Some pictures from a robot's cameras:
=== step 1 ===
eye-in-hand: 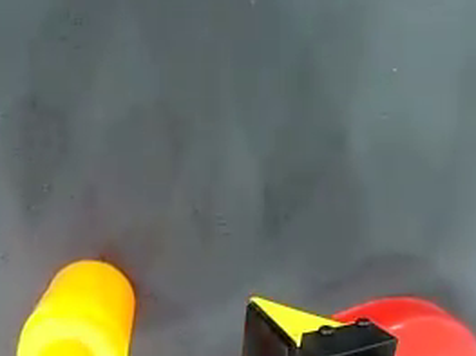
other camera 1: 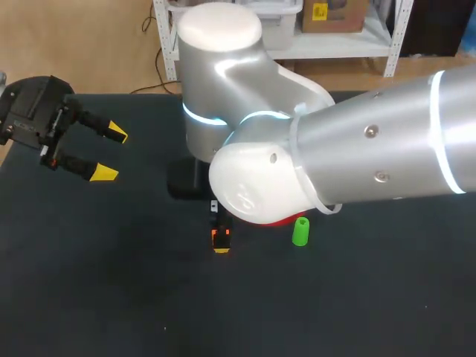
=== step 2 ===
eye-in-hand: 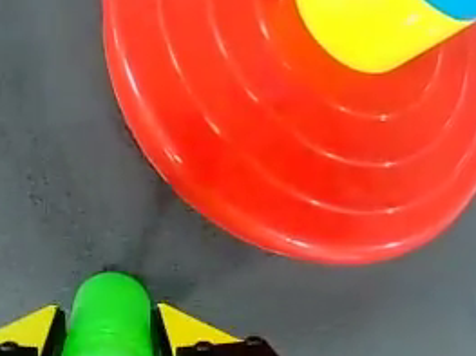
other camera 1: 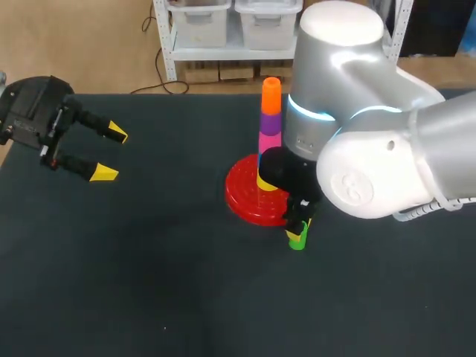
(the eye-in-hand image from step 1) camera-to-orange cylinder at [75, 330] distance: 7 cm
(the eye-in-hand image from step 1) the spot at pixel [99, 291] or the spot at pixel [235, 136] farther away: The spot at pixel [235, 136]
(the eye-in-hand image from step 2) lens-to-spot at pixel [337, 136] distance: 11 cm
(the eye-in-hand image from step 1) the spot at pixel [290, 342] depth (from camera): 8 cm
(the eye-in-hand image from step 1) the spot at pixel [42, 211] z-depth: 12 cm
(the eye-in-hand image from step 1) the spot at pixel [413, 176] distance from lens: 16 cm
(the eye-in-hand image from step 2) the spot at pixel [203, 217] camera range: 13 cm
